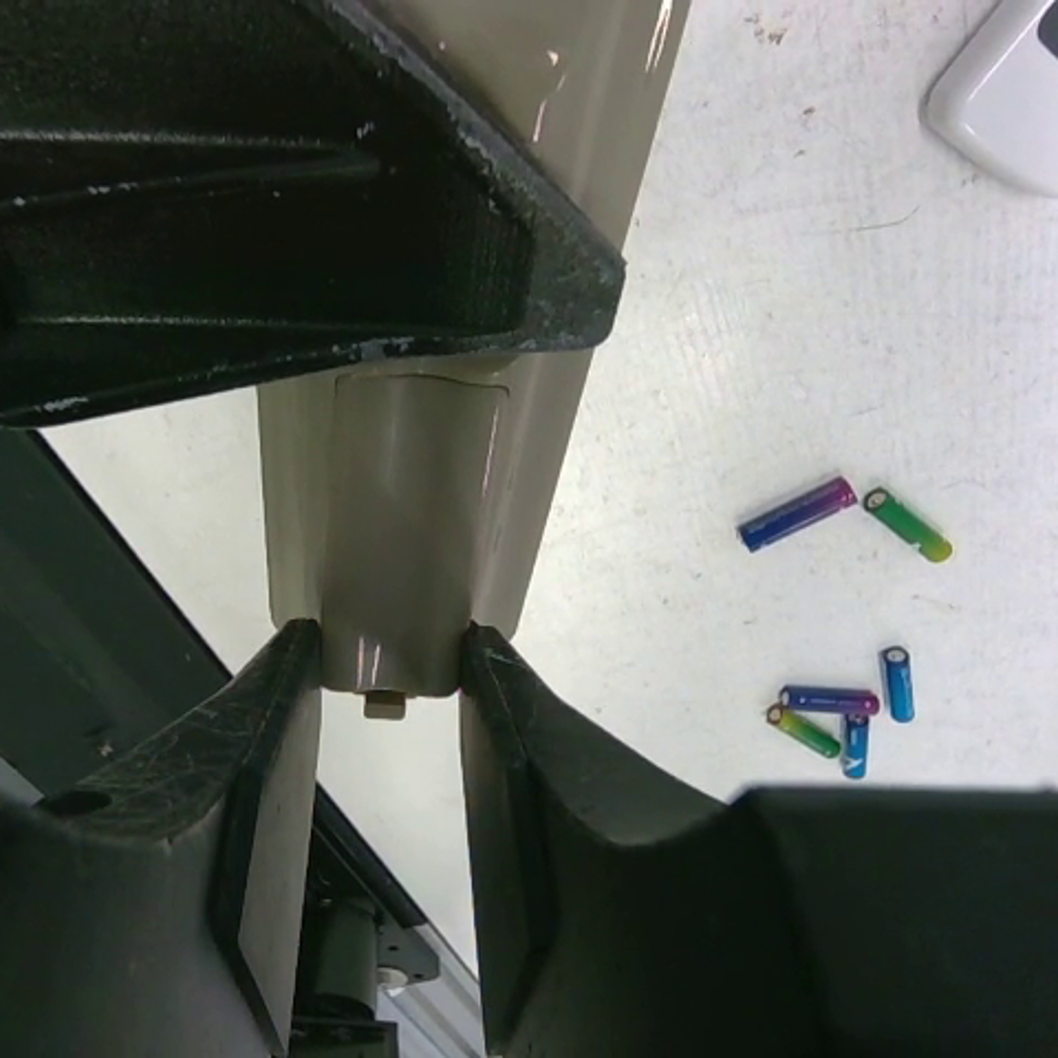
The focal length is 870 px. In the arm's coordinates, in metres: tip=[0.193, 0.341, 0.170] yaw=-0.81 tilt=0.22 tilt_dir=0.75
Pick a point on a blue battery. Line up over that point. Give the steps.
Blue battery: pixel (891, 660)
Spot straight below the gripper: (388, 635)
Gap right in the image ≈ 0.218 m
Gap up in the image ≈ -0.169 m
Image right, in the arm's axes = (cos(yaw), sin(yaw)) = (cos(-0.81), sin(-0.81)) = (0.689, -0.724)
Image up, in the arm's axes = (-sin(yaw), cos(yaw)) = (0.724, 0.689)
Move = gap right × image right + gap up × image up = 0.218 × (0.689, -0.724) + (-0.169) × (0.724, 0.689) = (0.028, -0.274) m
Goal = tip + move = (0.193, 0.341) + (0.028, -0.274) = (0.221, 0.067) m
Length of the move = √(0.028² + (-0.274)²) = 0.275 m
Lined up before the move (within 0.02 m)? 0.275 ≥ 0.02, so no
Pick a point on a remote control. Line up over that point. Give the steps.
Remote control: pixel (1023, 100)
Spot straight below the gripper: (388, 635)
Gap right in the image ≈ 0.170 m
Gap up in the image ≈ 0.058 m
Image right, in the arm's axes = (cos(yaw), sin(yaw)) = (cos(-0.81), sin(-0.81)) = (0.689, -0.724)
Image up, in the arm's axes = (-sin(yaw), cos(yaw)) = (0.724, 0.689)
Move = gap right × image right + gap up × image up = 0.170 × (0.689, -0.724) + 0.058 × (0.724, 0.689) = (0.159, -0.083) m
Goal = tip + move = (0.193, 0.341) + (0.159, -0.083) = (0.352, 0.258) m
Length of the move = √(0.159² + (-0.083)²) = 0.179 m
Lined up before the move (within 0.02 m)? 0.179 ≥ 0.02, so no
